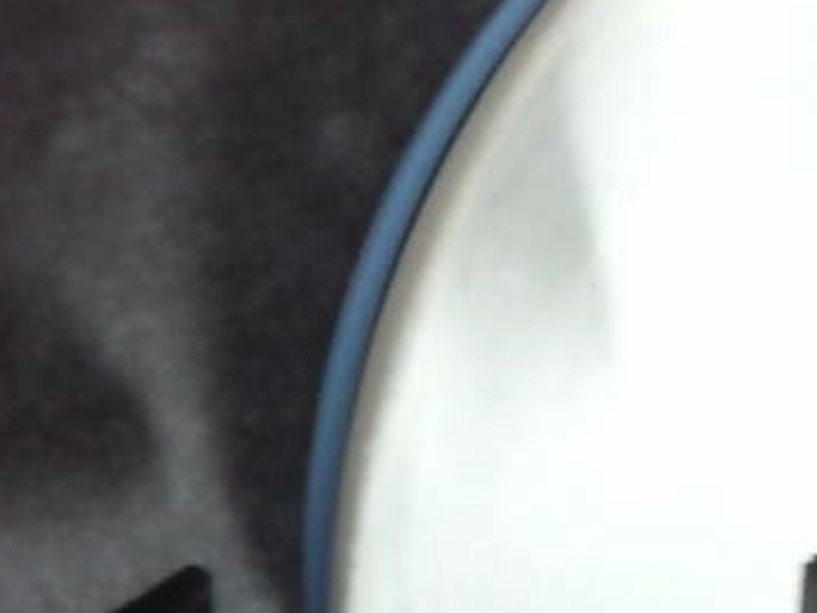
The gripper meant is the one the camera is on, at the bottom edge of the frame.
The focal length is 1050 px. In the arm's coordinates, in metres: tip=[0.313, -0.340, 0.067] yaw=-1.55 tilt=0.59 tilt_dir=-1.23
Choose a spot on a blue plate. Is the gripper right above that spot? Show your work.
Blue plate: at (359, 362)
Spot straight below the gripper: (414, 523)
Error right in the picture ≈ -0.008 m
Error up in the picture ≈ 0.024 m
Picture right, in the arm's axes = (cos(yaw), sin(yaw)) = (cos(-1.55), sin(-1.55)) = (0.021, -1.000)
Picture up, in the arm's axes = (-sin(yaw), cos(yaw)) = (1.000, 0.021)
Move = error right · picture right + error up · picture up = -0.008 · (0.021, -1.000) + 0.024 · (1.000, 0.021) = (0.024, 0.009) m
Goal = tip + move = (0.313, -0.340) + (0.024, 0.009) = (0.337, -0.331) m
Length of the move = √(0.024² + 0.009²) = 0.026 m
Lined up (within 0.02 m)? 0.026 ≥ 0.02, so no
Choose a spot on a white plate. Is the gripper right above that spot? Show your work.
White plate: at (795, 362)
Spot straight below the gripper: (414, 523)
Error right in the picture ≈ 0.077 m
Error up in the picture ≈ 0.013 m
Picture right, in the arm's axes = (cos(yaw), sin(yaw)) = (cos(-1.55), sin(-1.55)) = (0.021, -1.000)
Picture up, in the arm's axes = (-sin(yaw), cos(yaw)) = (1.000, 0.021)
Move = error right · picture right + error up · picture up = 0.077 · (0.021, -1.000) + 0.013 · (1.000, 0.021) = (0.015, -0.077) m
Goal = tip + move = (0.313, -0.340) + (0.015, -0.077) = (0.328, -0.417) m
Length of the move = √(0.015² + (-0.077)²) = 0.078 m
Lined up (within 0.02 m)? 0.078 ≥ 0.02, so no
